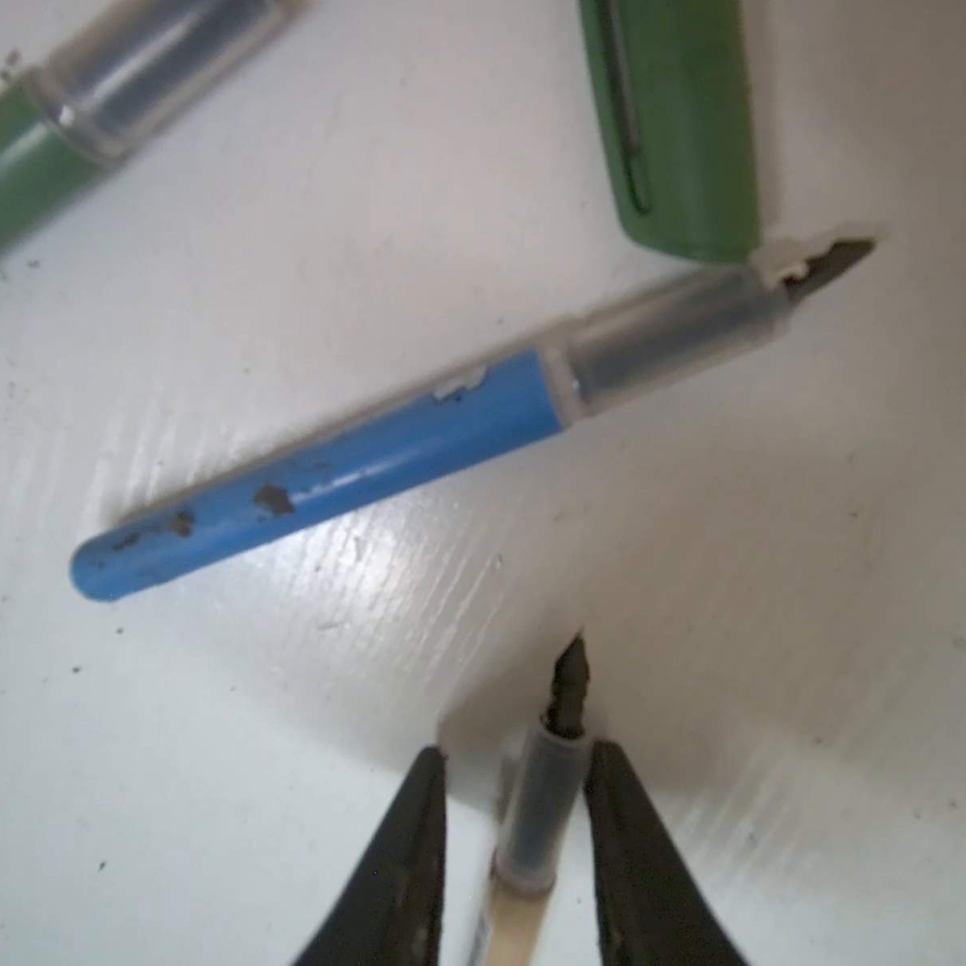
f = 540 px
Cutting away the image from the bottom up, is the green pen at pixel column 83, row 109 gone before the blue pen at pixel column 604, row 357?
no
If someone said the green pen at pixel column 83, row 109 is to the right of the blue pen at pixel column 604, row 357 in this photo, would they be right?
no
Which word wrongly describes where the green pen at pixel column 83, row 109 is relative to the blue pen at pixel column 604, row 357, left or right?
right
